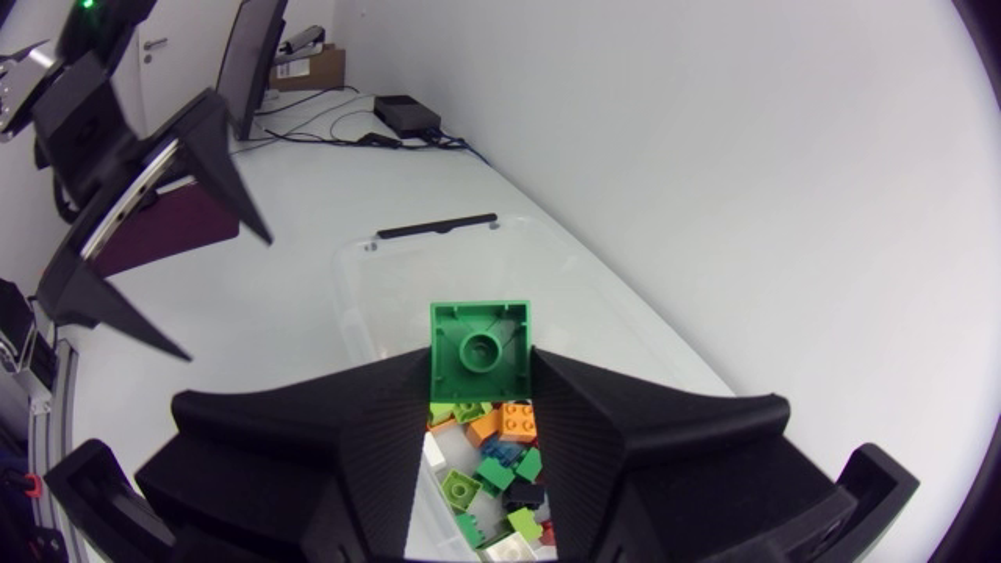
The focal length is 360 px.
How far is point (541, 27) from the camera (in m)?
0.586
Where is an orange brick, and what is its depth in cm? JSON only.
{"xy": [485, 427], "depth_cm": 30.8}
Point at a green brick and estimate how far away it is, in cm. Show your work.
Position in the image: (480, 330)
Edges: (480, 302), (480, 401)
Span in the image = 401 - 302 = 99 px
Physical span ≈ 3.1 cm
Depth = focal length × physical span / span in the image = 360 × 3.1 / 99 = 11.3 cm
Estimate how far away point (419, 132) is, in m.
0.887
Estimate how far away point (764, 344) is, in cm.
38.7
